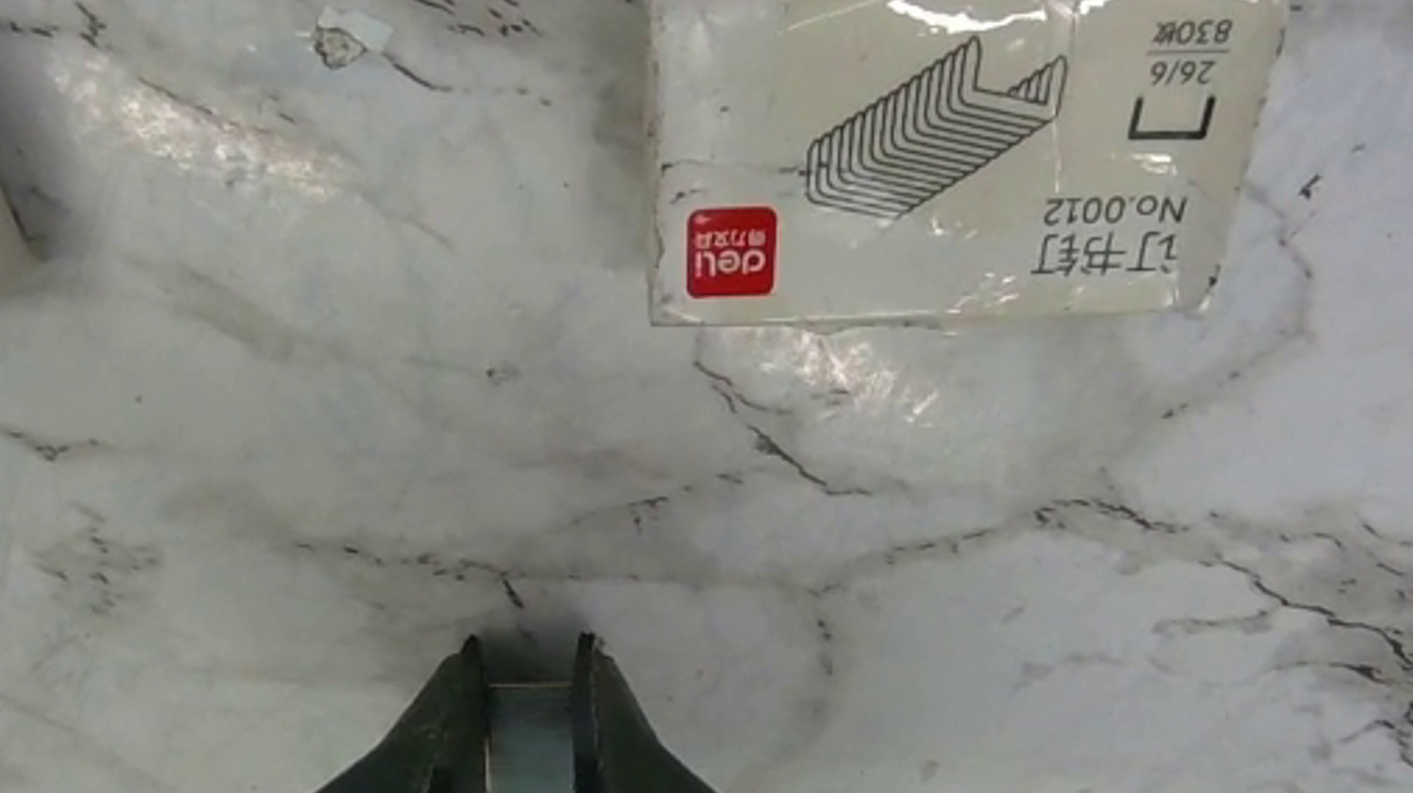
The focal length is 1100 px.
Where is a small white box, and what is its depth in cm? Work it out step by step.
Location: (950, 124)
Opposite edges: (648, 137), (1259, 115)
Size in the image = √((1259 - 648)² + (137 - 115)²) = 611 px
Physical size ≈ 5.4 cm
Distance from the camera = focal length · physical size / size in the image = 1100 · 5.4 / 611 = 9.7 cm
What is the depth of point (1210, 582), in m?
0.14
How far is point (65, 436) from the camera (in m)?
0.13
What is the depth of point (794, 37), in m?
0.09
